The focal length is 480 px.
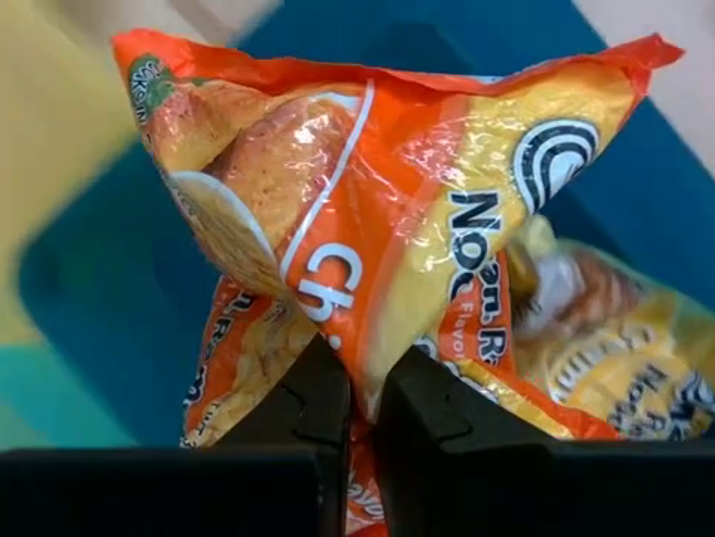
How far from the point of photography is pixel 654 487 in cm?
3.8

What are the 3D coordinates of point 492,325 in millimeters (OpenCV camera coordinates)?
(29, 12, 107)

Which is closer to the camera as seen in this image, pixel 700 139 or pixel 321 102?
pixel 321 102

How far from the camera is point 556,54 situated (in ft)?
0.644

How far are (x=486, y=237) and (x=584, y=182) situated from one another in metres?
0.136

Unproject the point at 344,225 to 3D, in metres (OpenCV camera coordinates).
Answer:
(-0.002, -0.007, 0.083)

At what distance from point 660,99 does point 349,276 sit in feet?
0.588

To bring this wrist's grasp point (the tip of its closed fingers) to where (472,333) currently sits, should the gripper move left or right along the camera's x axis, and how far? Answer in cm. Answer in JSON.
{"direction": "right", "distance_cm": 2.2}

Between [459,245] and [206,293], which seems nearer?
[459,245]

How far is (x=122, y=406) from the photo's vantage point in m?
0.225

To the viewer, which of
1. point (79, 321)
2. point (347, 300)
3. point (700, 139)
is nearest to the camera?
point (347, 300)

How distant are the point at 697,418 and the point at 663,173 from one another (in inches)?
3.77

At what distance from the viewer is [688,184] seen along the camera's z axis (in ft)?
0.657

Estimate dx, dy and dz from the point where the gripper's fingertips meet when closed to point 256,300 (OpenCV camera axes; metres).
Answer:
(-0.024, -0.011, -0.001)

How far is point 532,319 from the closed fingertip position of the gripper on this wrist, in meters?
0.066

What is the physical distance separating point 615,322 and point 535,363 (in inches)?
1.09

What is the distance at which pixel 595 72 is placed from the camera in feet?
0.339

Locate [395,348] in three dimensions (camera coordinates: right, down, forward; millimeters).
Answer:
(6, 13, 81)

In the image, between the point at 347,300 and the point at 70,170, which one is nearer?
the point at 347,300

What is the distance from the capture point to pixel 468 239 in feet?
0.282

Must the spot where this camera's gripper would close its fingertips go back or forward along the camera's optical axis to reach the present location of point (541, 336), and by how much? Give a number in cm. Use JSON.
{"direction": "forward", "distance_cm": 4.1}

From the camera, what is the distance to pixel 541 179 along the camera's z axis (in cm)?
9.5

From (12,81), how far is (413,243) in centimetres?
22.6

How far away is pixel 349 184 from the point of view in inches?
3.31

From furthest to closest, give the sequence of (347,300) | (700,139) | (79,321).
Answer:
(79,321) → (700,139) → (347,300)

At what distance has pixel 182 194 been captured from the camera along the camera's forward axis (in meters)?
0.090

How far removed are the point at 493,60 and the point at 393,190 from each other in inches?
5.56
